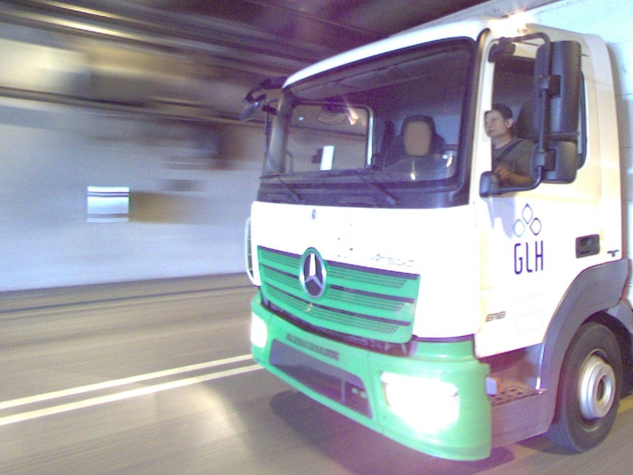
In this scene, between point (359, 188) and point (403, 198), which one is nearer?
point (403, 198)

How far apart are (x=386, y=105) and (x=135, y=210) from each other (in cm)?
600

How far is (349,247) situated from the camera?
11.3ft

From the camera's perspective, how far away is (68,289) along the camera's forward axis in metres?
8.57

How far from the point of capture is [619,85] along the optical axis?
136 inches

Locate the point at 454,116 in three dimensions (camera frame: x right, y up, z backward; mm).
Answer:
(1217, 1023, -4591)

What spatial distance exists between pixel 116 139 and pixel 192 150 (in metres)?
1.29

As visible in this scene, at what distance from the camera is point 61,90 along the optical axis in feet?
28.9

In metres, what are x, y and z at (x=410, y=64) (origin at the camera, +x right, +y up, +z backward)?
(0.58, 1.03, -3.24)

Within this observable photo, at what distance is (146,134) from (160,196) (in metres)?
1.06

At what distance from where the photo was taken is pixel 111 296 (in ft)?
25.8

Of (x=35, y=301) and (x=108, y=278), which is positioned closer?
(x=35, y=301)

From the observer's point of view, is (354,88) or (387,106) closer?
(354,88)

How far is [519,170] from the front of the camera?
3.09 meters

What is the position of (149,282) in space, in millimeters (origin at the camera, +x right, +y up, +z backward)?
(-2721, -693, -9239)

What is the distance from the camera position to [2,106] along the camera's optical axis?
331 inches

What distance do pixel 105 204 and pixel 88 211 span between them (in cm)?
27

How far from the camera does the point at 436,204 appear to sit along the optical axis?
111 inches

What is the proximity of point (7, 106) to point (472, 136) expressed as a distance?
23.8ft

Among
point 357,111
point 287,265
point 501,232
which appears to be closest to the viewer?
point 501,232

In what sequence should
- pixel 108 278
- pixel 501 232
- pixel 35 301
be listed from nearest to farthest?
pixel 501 232 < pixel 35 301 < pixel 108 278

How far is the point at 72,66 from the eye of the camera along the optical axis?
8.65 metres

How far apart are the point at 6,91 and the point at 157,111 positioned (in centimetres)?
210
